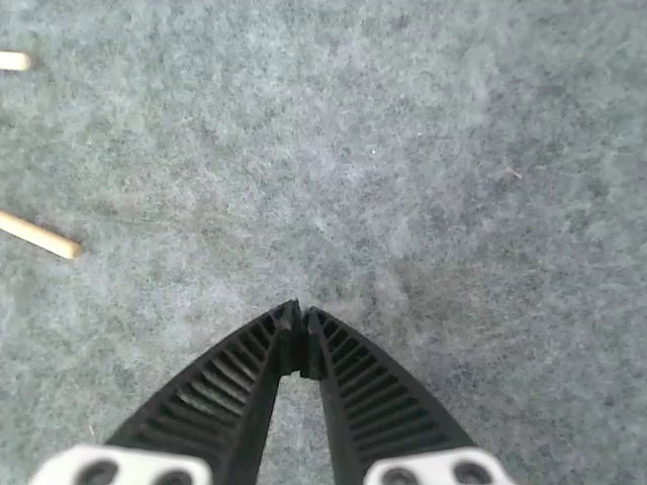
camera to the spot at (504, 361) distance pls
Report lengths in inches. 5 inches
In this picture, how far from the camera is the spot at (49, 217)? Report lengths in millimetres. 148 millimetres
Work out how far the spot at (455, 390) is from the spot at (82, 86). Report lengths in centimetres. 15 centimetres
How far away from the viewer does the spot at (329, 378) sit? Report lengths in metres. 0.10 metres
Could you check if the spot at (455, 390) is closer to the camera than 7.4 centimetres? no
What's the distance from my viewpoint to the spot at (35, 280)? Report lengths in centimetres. 15 centimetres
